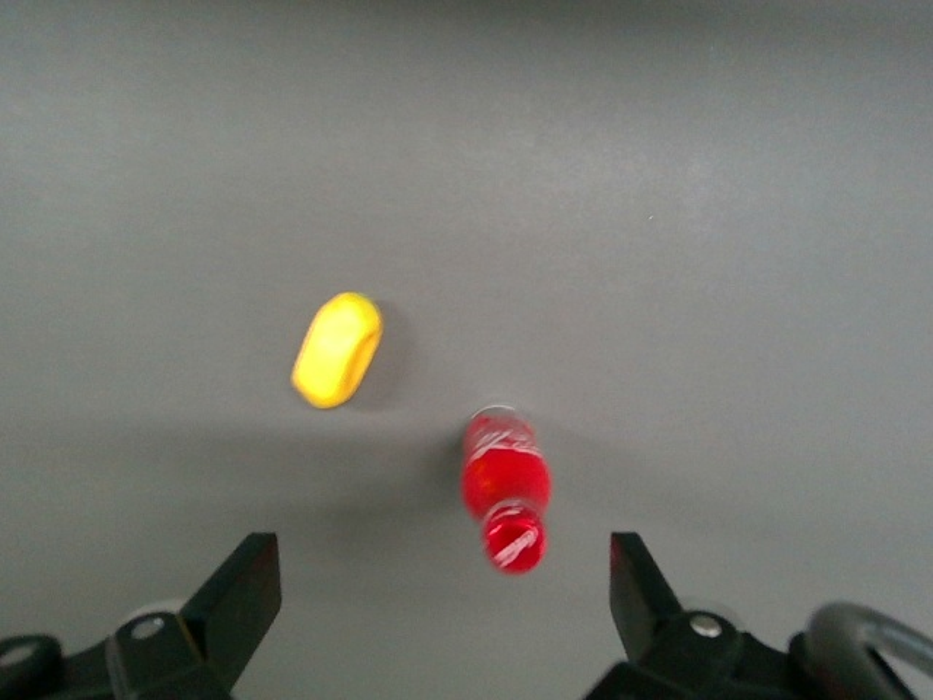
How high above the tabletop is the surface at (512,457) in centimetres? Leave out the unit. 12.0
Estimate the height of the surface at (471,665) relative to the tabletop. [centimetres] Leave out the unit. 0.0
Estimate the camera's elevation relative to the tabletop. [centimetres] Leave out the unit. 41.3
